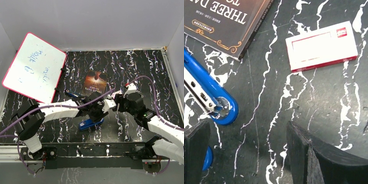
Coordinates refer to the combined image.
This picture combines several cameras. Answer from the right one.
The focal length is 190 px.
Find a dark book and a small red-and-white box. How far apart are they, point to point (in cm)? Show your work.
Dark book: at (215, 13), depth ≈ 25.3 cm
Small red-and-white box: at (321, 46), depth ≈ 20.2 cm
Gap in the image plane ≈ 13.8 cm
Depth gap = 25.3 - 20.2 = 5.1 cm
Total distance = √(gap in the image plane² + depth gap²) = √(13.8² + 5.1²) = 14.7 cm
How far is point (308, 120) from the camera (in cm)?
20.8
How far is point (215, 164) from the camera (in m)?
0.24
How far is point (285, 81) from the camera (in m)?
0.22
